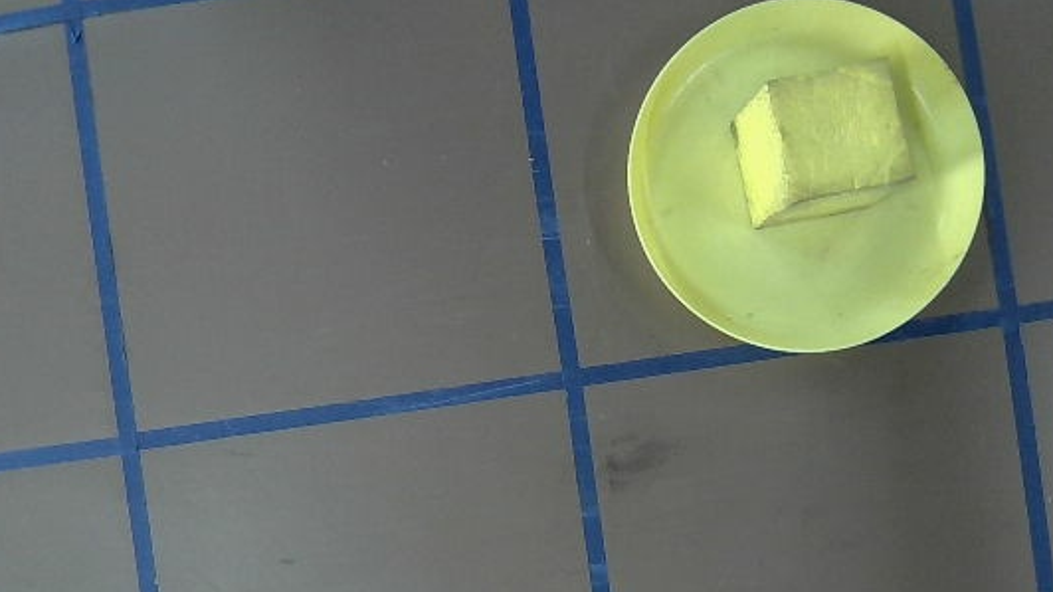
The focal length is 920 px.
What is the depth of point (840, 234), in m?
0.493
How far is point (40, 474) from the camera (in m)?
0.502
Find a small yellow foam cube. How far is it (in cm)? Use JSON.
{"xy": [822, 145], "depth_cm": 44.9}
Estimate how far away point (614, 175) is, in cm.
49.7
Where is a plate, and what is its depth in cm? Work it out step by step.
Pixel: (830, 284)
Edges: (628, 174), (982, 174)
Size in pixels = 982 - 628 = 354 px
True size ~ 18.7 cm
Distance from the camera = focal length * true size / size in pixels = 920 * 18.7 / 354 = 48.6 cm
